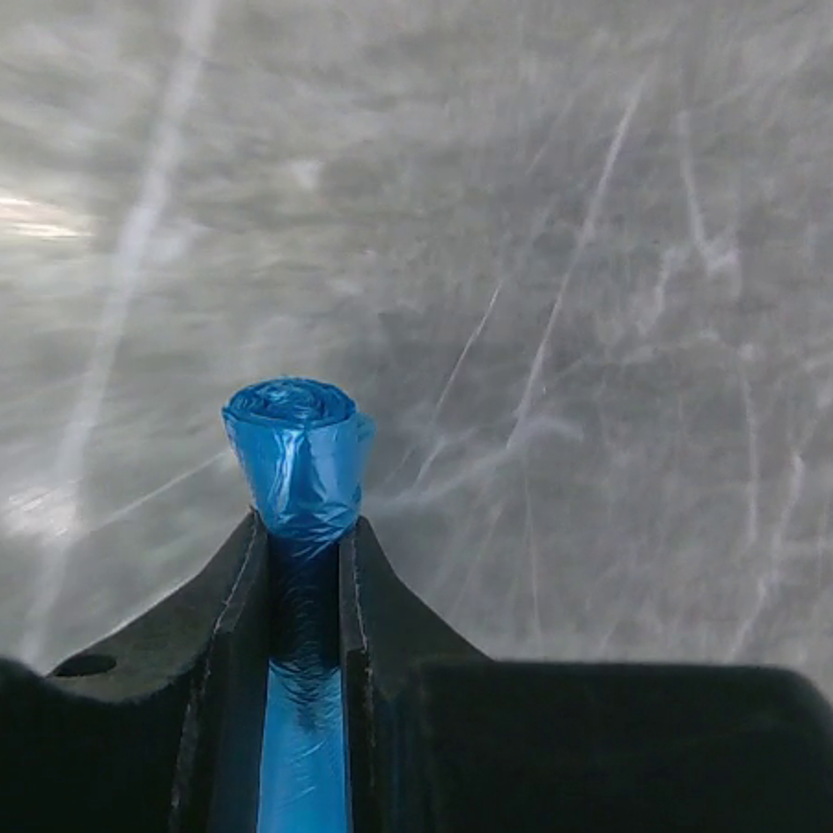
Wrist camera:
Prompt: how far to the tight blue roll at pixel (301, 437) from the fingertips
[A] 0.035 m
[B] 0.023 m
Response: [A]

